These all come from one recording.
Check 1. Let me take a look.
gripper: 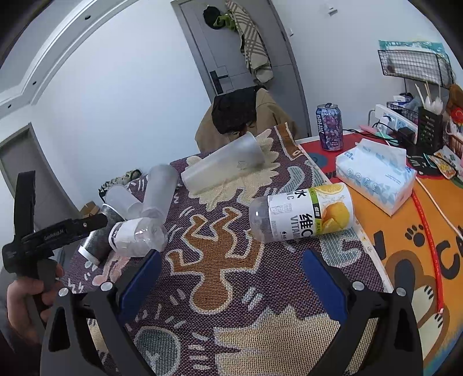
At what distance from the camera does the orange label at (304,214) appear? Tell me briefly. Maybe 192 millimetres.
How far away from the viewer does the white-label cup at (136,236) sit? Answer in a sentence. It's 260 millimetres away.
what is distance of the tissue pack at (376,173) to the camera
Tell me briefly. Somewhere near 202 millimetres.
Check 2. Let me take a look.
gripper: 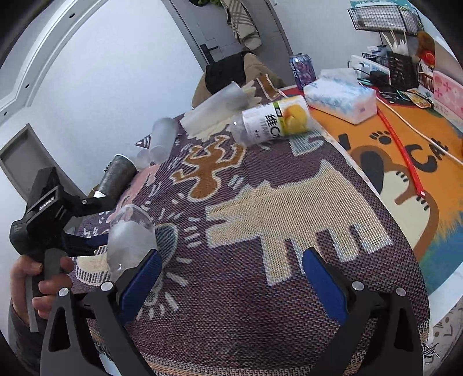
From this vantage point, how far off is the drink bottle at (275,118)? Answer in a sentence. I'd say 245 millimetres.
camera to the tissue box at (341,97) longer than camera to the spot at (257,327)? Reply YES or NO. YES.
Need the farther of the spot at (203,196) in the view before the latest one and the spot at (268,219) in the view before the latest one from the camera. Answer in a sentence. My answer is the spot at (203,196) in the view before the latest one.
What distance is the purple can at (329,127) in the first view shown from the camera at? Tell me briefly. Close to 348 millimetres.
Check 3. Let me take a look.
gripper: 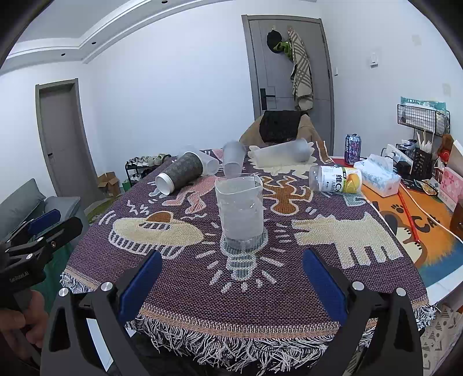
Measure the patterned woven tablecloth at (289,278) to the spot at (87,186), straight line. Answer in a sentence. It comes to 3050 millimetres.
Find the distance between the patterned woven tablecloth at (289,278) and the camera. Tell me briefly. About 211 millimetres from the camera.
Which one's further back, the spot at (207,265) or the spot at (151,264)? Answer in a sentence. The spot at (207,265) is further.
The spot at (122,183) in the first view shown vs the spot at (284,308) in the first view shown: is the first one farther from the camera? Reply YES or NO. YES.
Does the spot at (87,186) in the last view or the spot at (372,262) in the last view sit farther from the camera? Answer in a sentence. The spot at (87,186) in the last view, it's more distant.
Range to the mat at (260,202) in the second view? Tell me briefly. About 210 millimetres.
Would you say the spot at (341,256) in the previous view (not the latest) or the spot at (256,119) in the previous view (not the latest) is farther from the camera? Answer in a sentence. It's the spot at (256,119) in the previous view (not the latest).
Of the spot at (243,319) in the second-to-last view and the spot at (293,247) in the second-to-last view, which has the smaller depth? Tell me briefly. the spot at (243,319) in the second-to-last view
